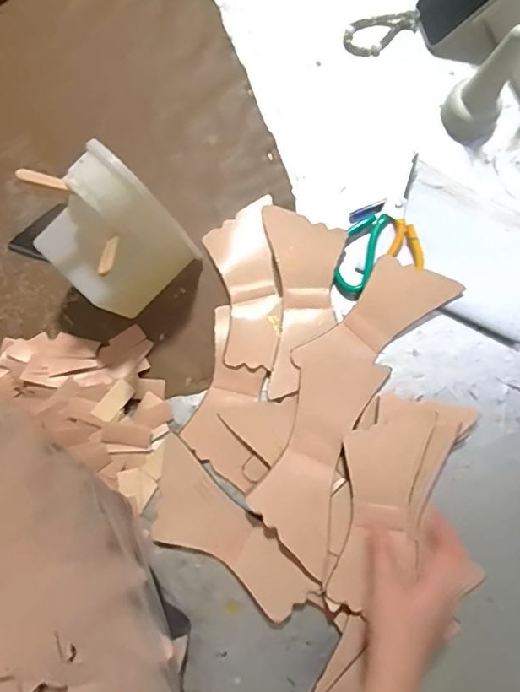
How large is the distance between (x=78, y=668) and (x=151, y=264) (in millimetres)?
386

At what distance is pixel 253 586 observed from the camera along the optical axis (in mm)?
554

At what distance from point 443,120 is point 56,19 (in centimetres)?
54.2

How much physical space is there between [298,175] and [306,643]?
1.740ft

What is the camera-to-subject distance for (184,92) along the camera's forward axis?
2.062ft

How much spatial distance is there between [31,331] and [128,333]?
4.52 inches

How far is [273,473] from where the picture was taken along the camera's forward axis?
21.41 inches

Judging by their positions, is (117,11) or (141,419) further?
(117,11)

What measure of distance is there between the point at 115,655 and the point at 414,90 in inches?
27.87

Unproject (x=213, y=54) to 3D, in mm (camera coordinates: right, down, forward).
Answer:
(-63, -393, 638)

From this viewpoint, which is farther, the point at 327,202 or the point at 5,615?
the point at 327,202

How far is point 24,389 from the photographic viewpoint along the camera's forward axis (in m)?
0.575

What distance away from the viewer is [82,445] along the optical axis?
1.882ft

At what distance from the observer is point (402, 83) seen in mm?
617

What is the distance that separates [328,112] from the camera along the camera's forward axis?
24.49 inches

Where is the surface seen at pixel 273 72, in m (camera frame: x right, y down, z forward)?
(0.018, -0.364, 0.629)

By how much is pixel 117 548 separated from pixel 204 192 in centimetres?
40.3

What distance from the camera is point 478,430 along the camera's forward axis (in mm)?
575

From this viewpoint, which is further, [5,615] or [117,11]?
[117,11]

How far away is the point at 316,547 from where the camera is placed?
0.538 meters

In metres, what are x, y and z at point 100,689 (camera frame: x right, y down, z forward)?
(-0.140, 0.300, 0.480)
